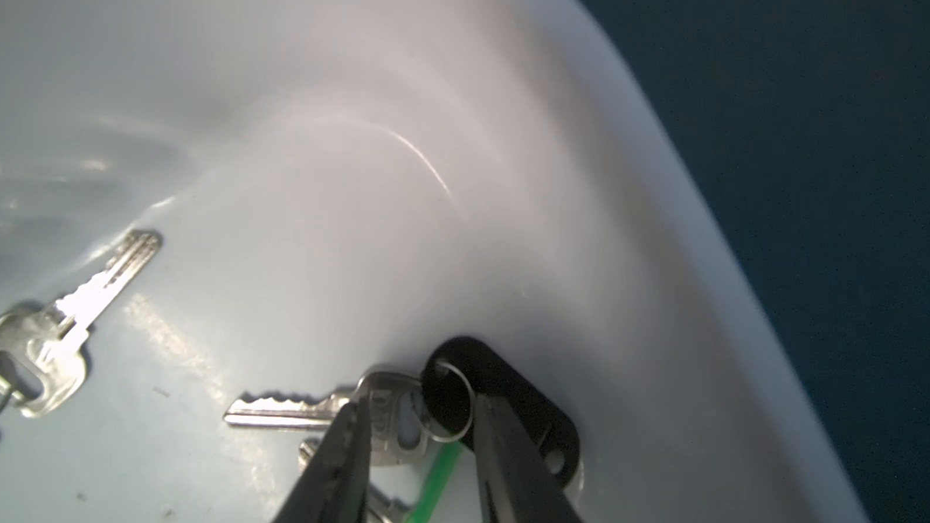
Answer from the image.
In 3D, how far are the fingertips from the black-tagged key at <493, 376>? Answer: The distance from the fingertips to the black-tagged key at <493, 376> is 19mm.
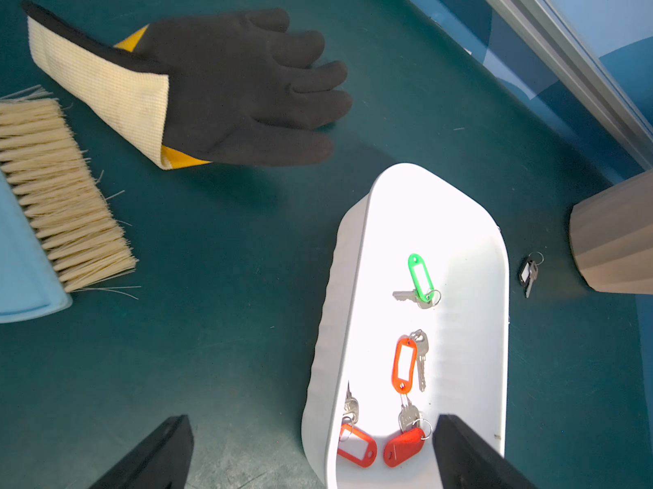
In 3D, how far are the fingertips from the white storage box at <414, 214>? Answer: The distance from the fingertips to the white storage box at <414, 214> is 197mm.
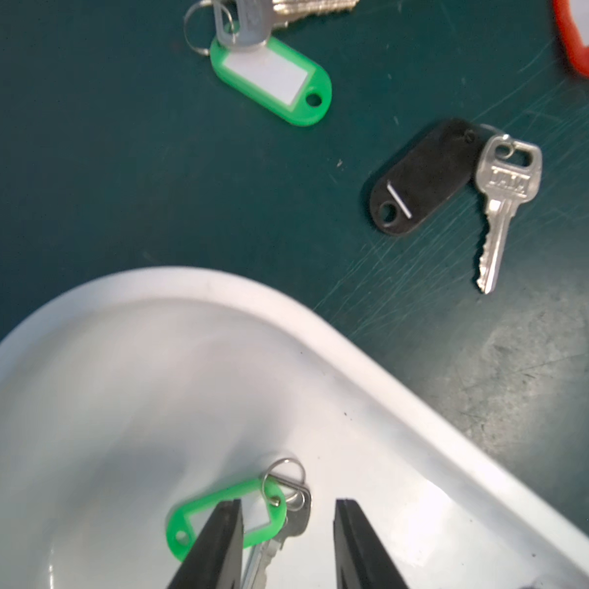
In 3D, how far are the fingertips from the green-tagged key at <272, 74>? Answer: The distance from the fingertips to the green-tagged key at <272, 74> is 132mm.
